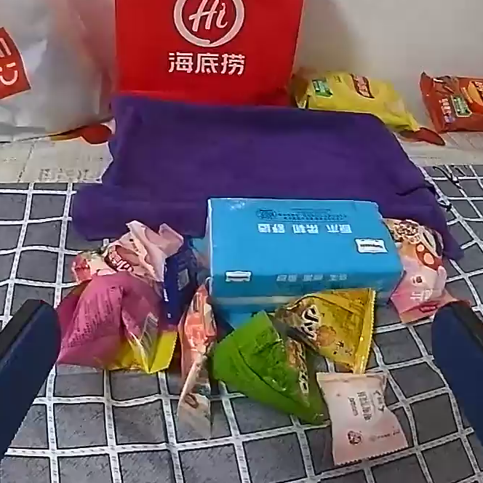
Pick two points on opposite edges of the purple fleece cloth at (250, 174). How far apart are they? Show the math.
Physical size: about 34.4 cm
Edge pixels: (108, 167), (428, 183)
Size in pixels = sqrt((428 - 108)^2 + (183 - 167)^2) = 320 px
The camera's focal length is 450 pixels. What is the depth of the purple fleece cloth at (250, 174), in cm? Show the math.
Distance = focal length * physical size / size in pixels = 450 * 34.4 / 320 = 48.4 cm
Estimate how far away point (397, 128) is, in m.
0.645
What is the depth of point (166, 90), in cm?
56.8
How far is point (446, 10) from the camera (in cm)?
69.0
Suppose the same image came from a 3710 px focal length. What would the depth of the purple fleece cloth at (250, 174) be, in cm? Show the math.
Distance = focal length * physical size / size in pixels = 3710 * 34.4 / 320 = 398.8 cm
